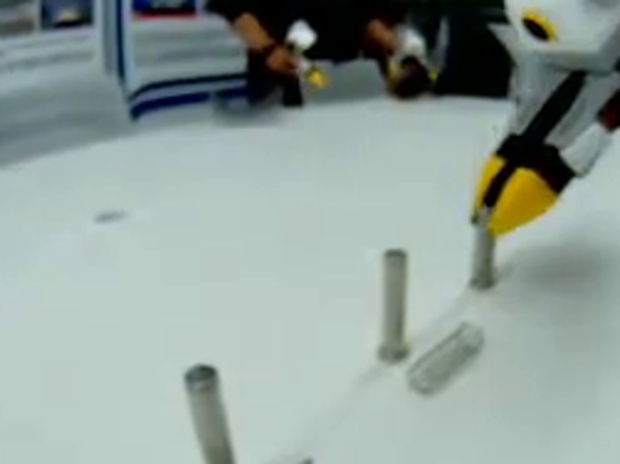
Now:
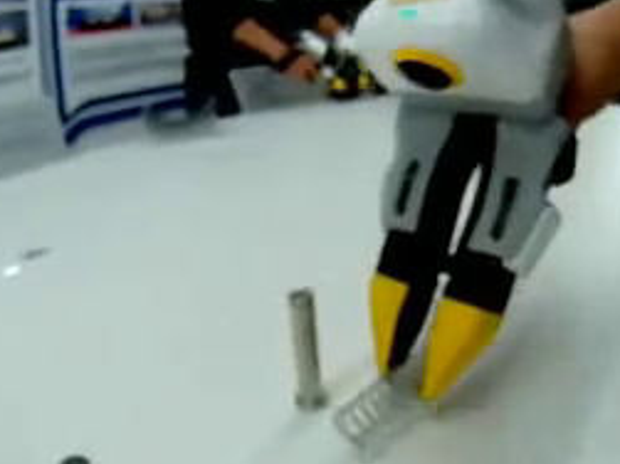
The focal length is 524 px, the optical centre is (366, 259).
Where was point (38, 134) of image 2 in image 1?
[101, 112]
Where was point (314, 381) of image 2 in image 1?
[398, 335]
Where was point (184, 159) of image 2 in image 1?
[258, 139]
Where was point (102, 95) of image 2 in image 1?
[165, 78]
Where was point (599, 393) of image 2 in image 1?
out of view
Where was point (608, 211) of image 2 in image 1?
out of view
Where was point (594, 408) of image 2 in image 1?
out of view
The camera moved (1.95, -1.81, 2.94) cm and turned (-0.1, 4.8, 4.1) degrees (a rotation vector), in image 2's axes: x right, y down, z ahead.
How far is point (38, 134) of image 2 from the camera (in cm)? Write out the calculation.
Same point in image 1: (101, 112)
Lens distortion: too large to triangulate
Estimated depth ≈ 95.9 cm
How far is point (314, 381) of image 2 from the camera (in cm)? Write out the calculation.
Same point in image 1: (398, 335)
Lens distortion: small
Corrected for the turn = (398, 335) rotated by (0.1, -4.8, -4.1) degrees = (359, 333)
Disparity in y = 333 - 381 = -48 px
Pixels from centre = 333 - 259 = 74 px
Depth = (focal length · move down - pixels from centre · move ahead) / disparity = (524 · (-1.81) - 74 · 2.94) / (-48) = (-948.44 - 217.56) / (-48) = -1166 / (-48) = 24.3 cm
